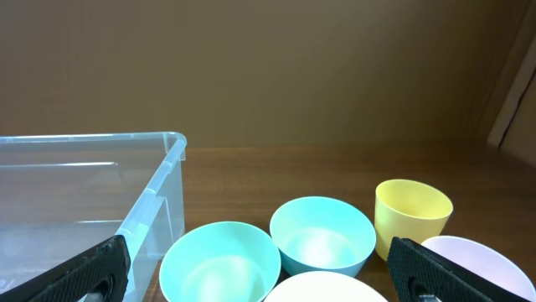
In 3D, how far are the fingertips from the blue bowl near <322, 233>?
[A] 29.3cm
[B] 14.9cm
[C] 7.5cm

A

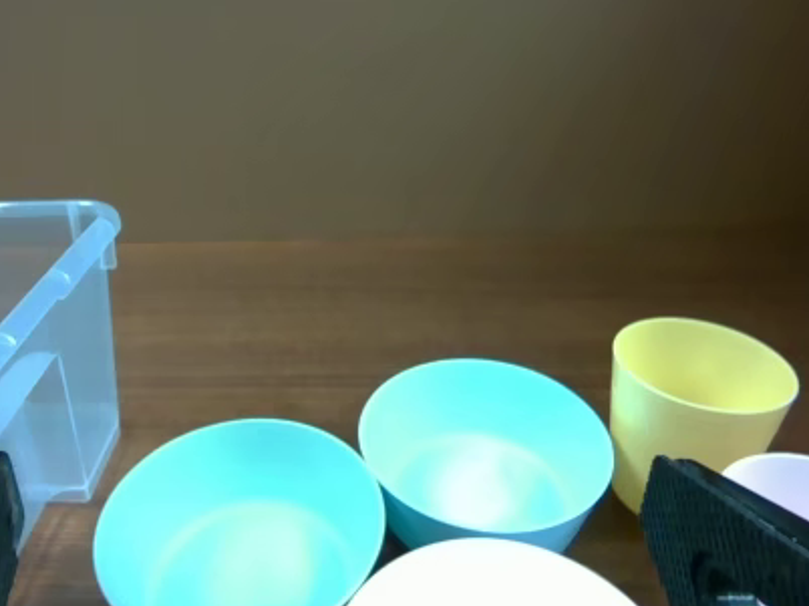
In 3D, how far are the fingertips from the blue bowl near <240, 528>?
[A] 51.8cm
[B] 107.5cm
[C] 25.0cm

C

